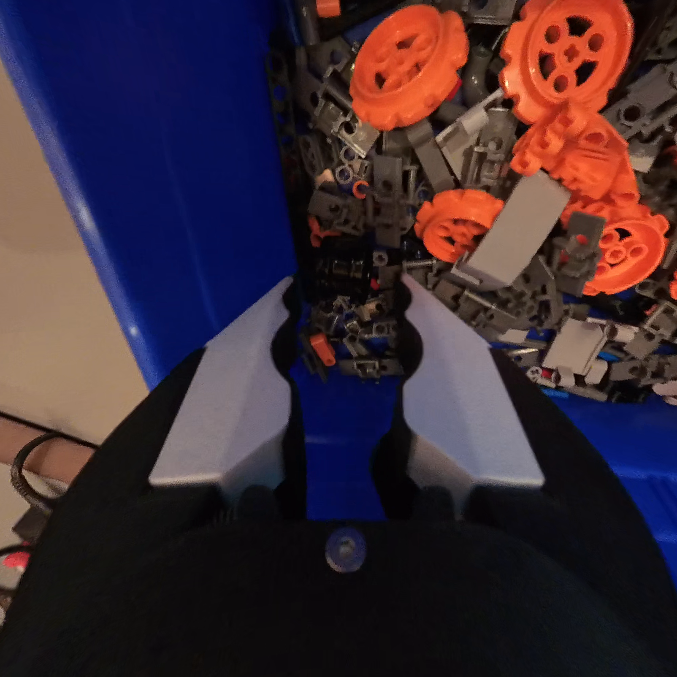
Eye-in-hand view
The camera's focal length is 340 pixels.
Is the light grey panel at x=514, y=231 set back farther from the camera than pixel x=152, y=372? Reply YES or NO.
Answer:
YES
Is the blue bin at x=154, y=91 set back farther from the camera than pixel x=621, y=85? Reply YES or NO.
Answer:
NO
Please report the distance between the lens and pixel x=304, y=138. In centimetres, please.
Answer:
12.7 centimetres
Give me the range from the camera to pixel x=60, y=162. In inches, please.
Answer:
2.4 inches
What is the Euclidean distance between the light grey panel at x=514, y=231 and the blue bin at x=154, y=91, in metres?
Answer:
0.121 metres
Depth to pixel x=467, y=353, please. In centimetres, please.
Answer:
9.0 centimetres
